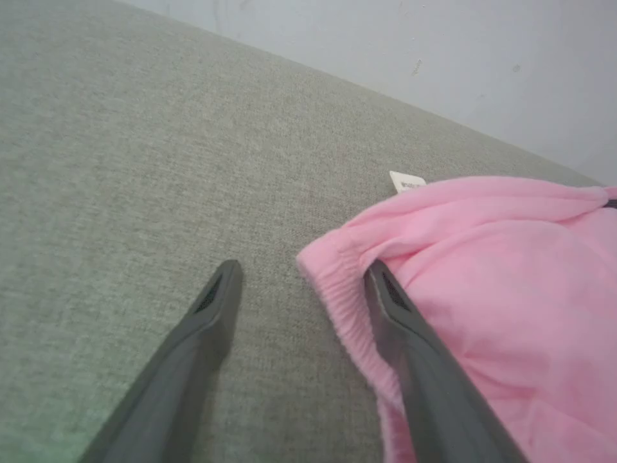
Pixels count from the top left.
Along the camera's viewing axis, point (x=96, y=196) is 10.9cm out.
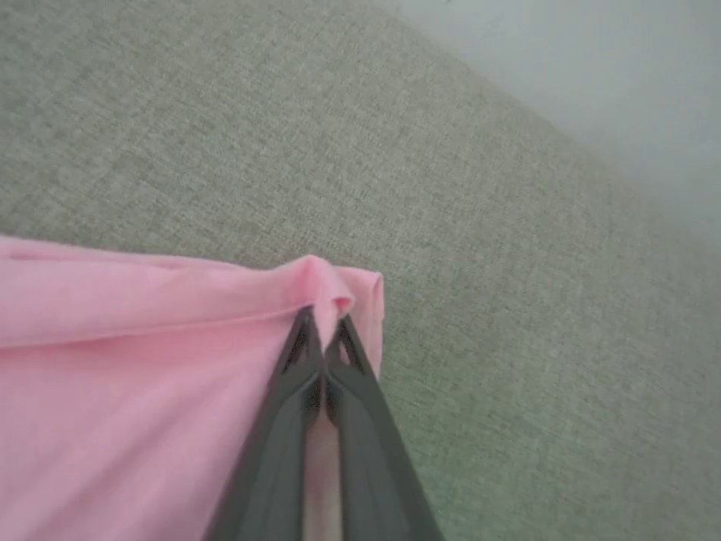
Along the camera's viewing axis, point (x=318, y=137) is 12.2cm out.
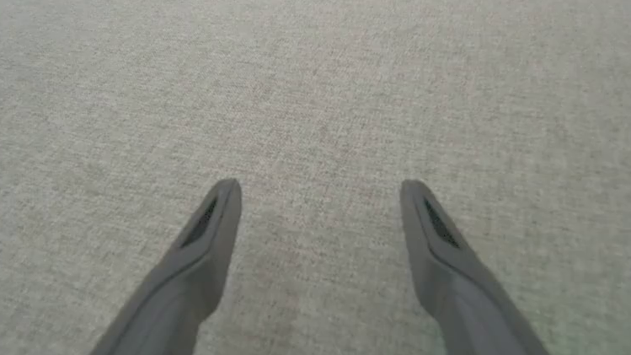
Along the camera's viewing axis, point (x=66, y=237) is 11.8cm out.
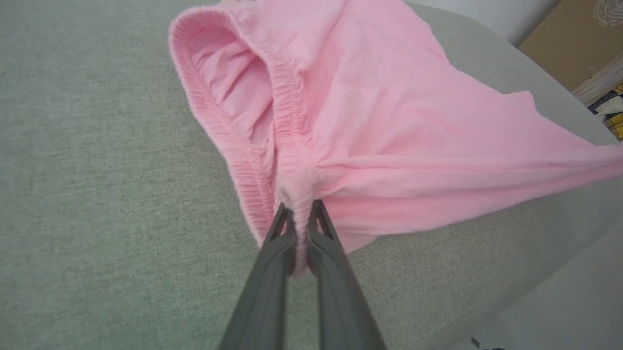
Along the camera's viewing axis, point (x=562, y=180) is 17.2cm out.
